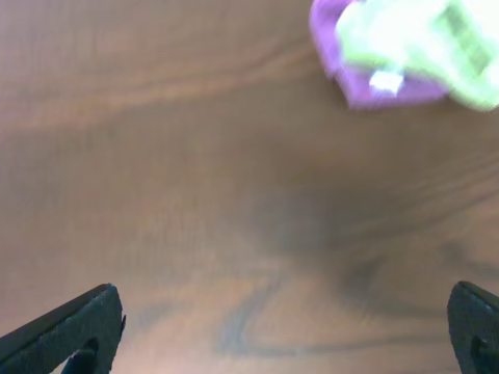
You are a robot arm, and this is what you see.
Hey, is the cloth at (492, 46) within 400 millimetres of your fingertips right now?
Yes
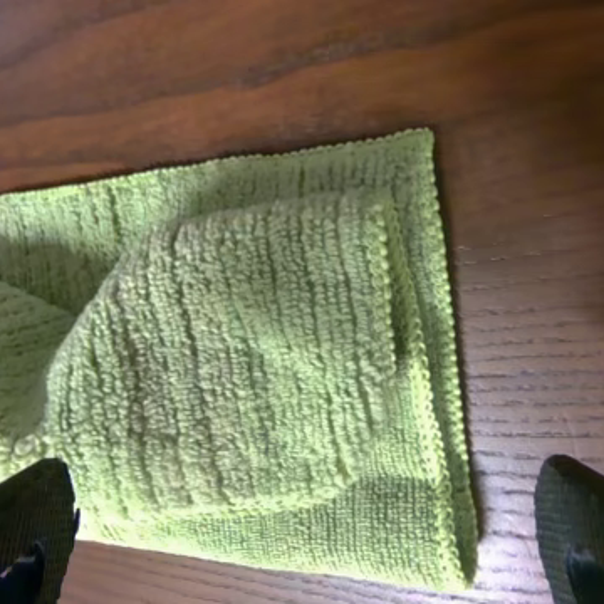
Hey, is the cloth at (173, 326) within 100 millimetres of your fingertips right now?
Yes
